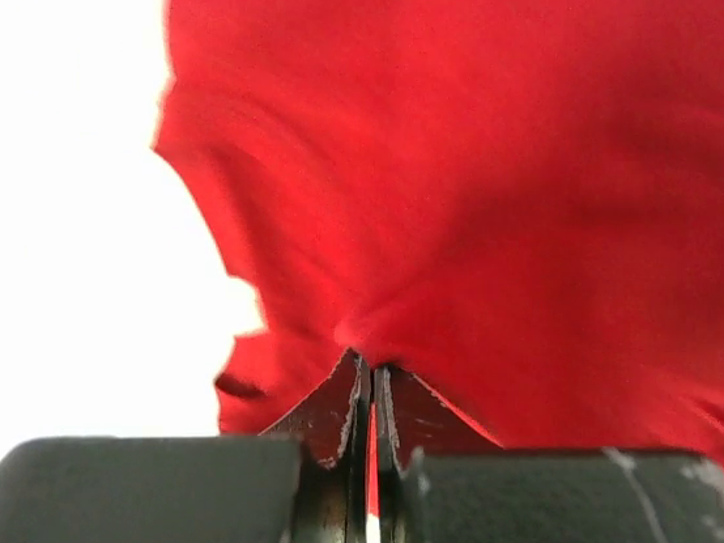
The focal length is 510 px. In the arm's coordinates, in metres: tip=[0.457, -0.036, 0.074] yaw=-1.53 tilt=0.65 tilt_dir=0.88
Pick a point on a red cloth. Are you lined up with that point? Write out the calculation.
Red cloth: at (477, 227)
Spot straight below the gripper: (451, 268)
Offset right in the picture ~ 0.009 m
Offset up in the picture ~ 0.019 m
Picture right, in the arm's axes = (cos(yaw), sin(yaw)) = (cos(-1.53), sin(-1.53)) = (0.041, -0.999)
Picture up, in the arm's axes = (-sin(yaw), cos(yaw)) = (0.999, 0.041)
Move = offset right * picture right + offset up * picture up = 0.009 * (0.041, -0.999) + 0.019 * (0.999, 0.041) = (0.019, -0.008) m
New position = tip + move = (0.457, -0.036) + (0.019, -0.008) = (0.476, -0.044) m
Distance to move = sqrt(0.019**2 + (-0.008)**2) = 0.021 m
Lined up (within 0.02 m)? 0.021 >= 0.02, so no
